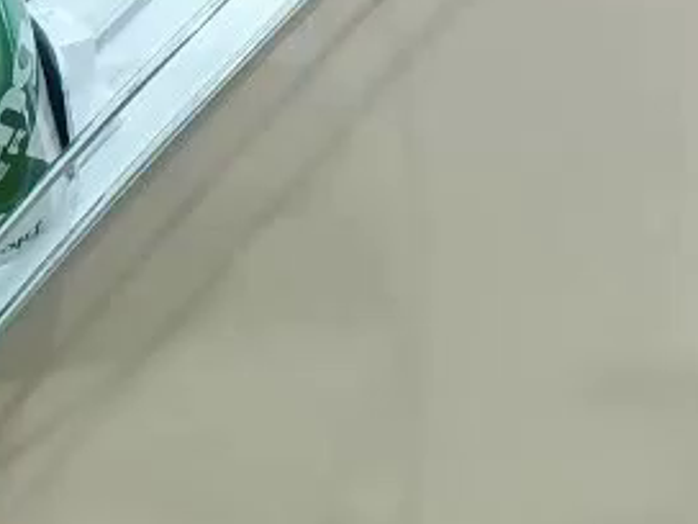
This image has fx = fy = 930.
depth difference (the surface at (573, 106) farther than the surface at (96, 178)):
4.1 cm
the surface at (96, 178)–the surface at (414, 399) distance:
11.5 cm
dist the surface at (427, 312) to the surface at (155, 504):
9.9 cm
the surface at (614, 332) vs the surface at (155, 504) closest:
the surface at (155, 504)
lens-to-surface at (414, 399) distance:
27.3 cm
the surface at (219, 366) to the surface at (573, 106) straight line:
14.8 cm
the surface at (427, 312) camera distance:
28.0 cm
